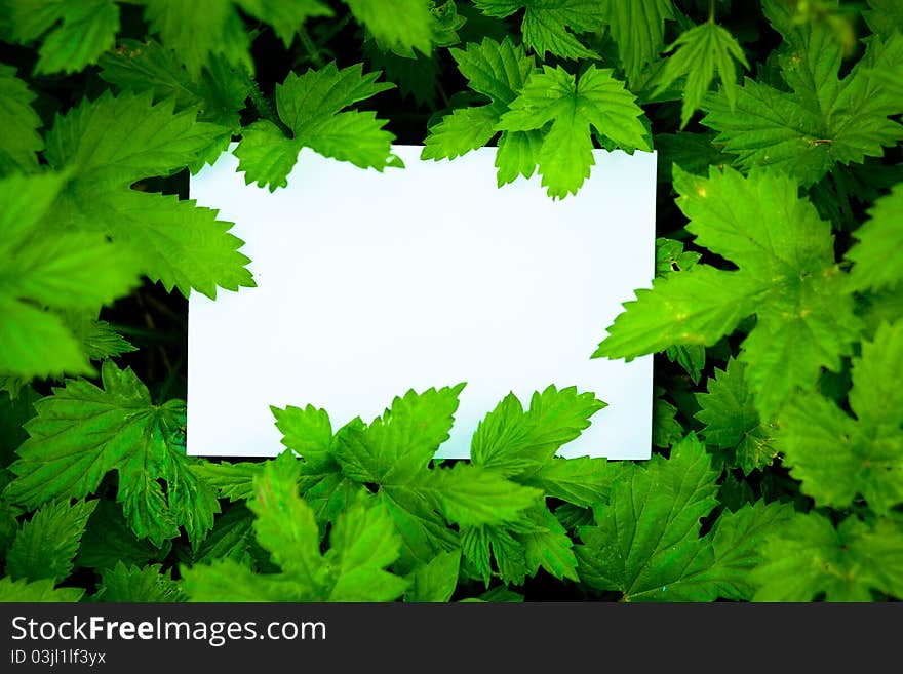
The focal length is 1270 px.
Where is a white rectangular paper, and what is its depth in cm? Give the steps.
Position in the image: (421, 298)
Endpoints: (191, 318), (651, 277)
Apparent size = sqrt((651 - 191)**2 + (318 - 277)**2) = 462 px
Physical size ~ 20.5 cm
Depth = focal length * physical size / apparent size = 1270 * 20.5 / 462 = 56.4 cm
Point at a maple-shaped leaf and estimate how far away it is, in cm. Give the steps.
Position in the image: (756, 286)
Endpoints: (674, 169), (828, 368)
Apparent size = sqrt((828 - 674)**2 + (368 - 169)**2) = 252 px
Physical size ~ 9.8 cm
Depth = focal length * physical size / apparent size = 1270 * 9.8 / 252 = 49.4 cm
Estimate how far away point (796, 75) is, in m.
0.553
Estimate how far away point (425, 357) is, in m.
0.564
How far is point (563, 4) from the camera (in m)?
0.548
